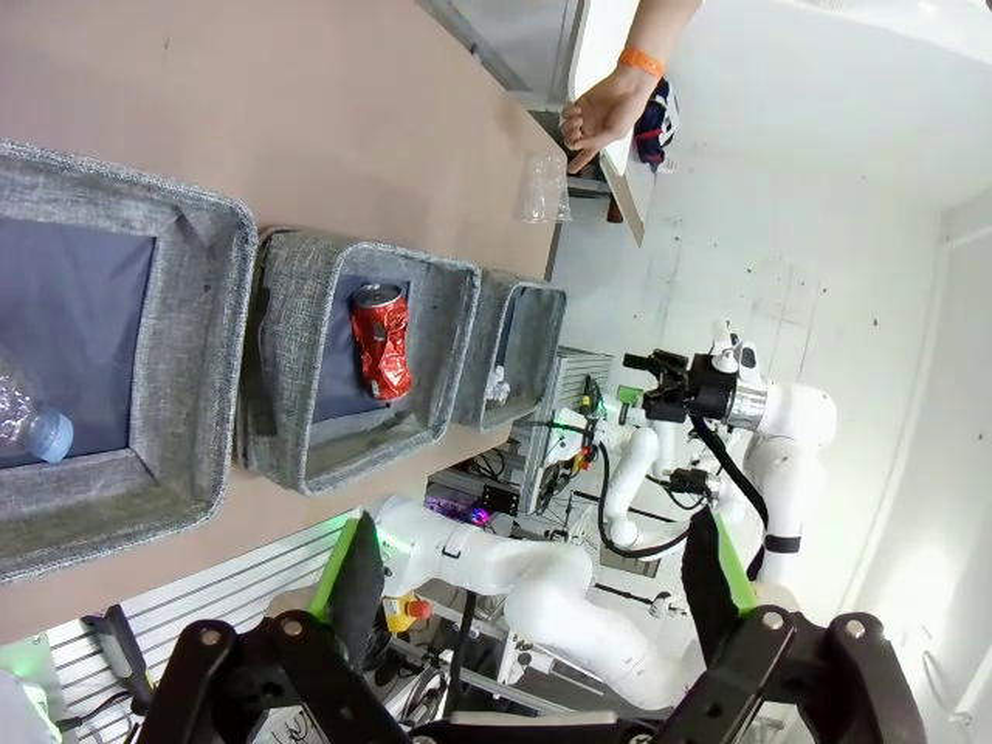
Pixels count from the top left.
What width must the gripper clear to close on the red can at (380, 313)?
50 mm or so.
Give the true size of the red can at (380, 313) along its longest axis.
It comes to about 126 mm.
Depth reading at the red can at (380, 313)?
I'd say 550 mm.
